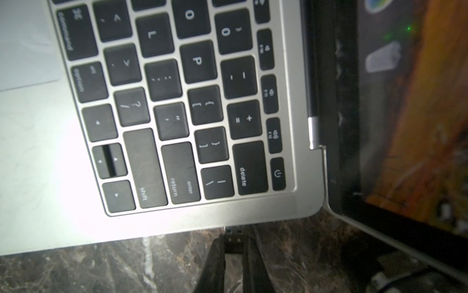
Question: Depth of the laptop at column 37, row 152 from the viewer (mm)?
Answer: Looks like 82 mm.

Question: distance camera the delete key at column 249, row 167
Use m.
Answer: It's roughly 0.08 m from the lens.

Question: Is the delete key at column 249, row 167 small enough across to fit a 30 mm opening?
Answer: Yes.

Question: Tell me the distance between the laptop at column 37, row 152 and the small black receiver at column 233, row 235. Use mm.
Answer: It comes to 108 mm.

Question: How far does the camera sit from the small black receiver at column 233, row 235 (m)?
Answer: Roughly 0.09 m from the viewpoint.

